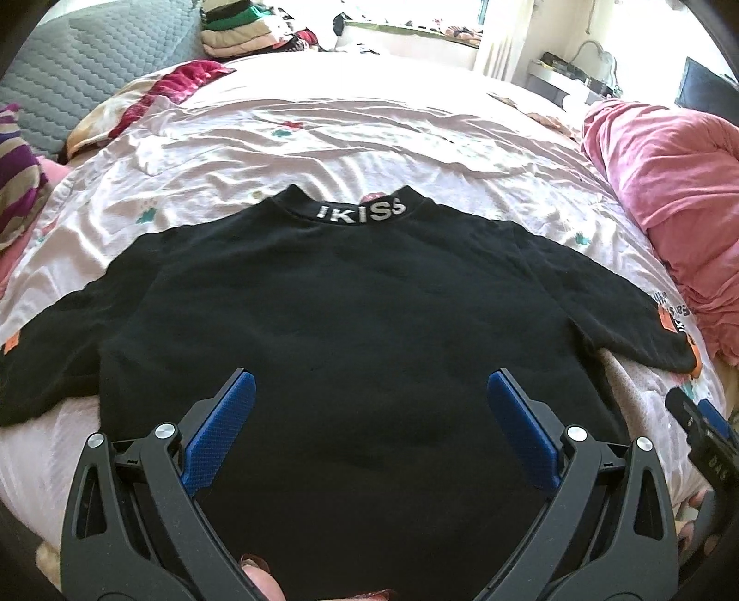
Input: How far does the camera sit from point <448, 145>?
Output: 43.0 cm from the camera.
Input: Checking: how far is point <243, 355> from my camera right now?
Output: About 17.8 cm.
Input: ok so point <600, 312> and point <453, 93>, which one is further away from the camera in this shot
Output: Point <453, 93>, it's more distant.
Input: Work out how far point <586, 329> is from the camera's viewpoint.
Output: It's roughly 20.5 cm from the lens.
Input: So is point <155, 414> further from the camera than 32 cm, would you say?
Output: no
Input: I want to know how far point <243, 355> is from point <586, 329>.
Output: approx 28.8 cm
